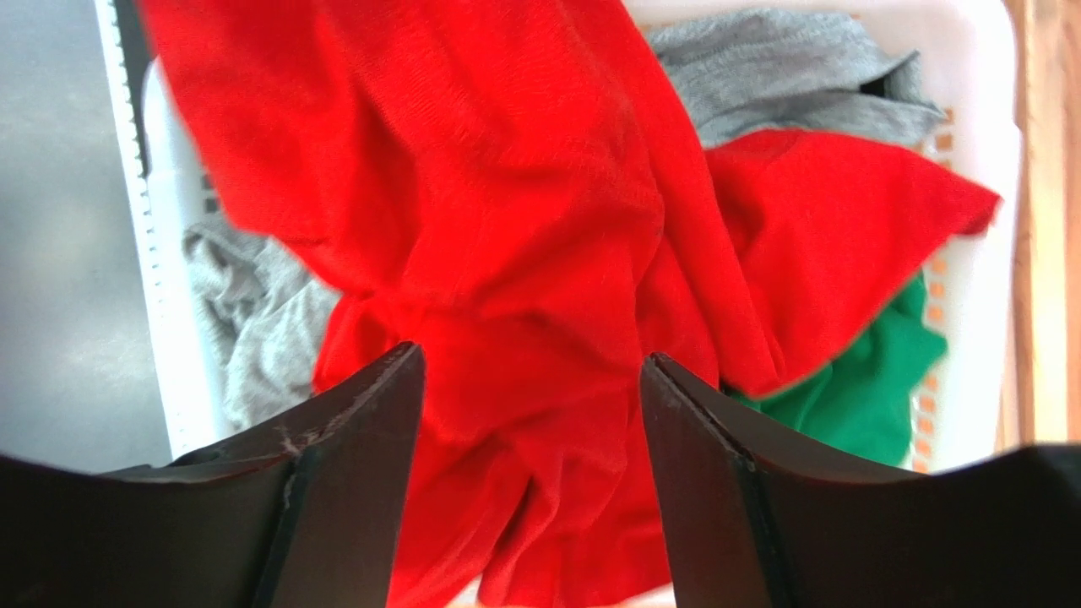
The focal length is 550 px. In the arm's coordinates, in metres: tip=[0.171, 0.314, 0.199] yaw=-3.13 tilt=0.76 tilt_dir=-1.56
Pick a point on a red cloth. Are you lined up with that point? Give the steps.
Red cloth: at (448, 138)
Going straight down, the gripper lands at: (532, 354)
Error right in the picture ≈ -0.021 m
Error up in the picture ≈ 0.061 m
Picture right, in the arm's axes = (cos(yaw), sin(yaw)) = (cos(-3.13), sin(-3.13)) = (-1.000, -0.012)
Picture up, in the arm's axes = (-sin(yaw), cos(yaw)) = (0.012, -1.000)
Move = error right × picture right + error up × picture up = -0.021 × (-1.000, -0.012) + 0.061 × (0.012, -1.000) = (0.022, -0.061) m
Target = tip + move = (0.171, 0.314) + (0.022, -0.061) = (0.193, 0.253) m
Distance to move = √(0.022² + (-0.061)²) = 0.065 m
Lined up (within 0.02 m)? 0.065 ≥ 0.02, so no
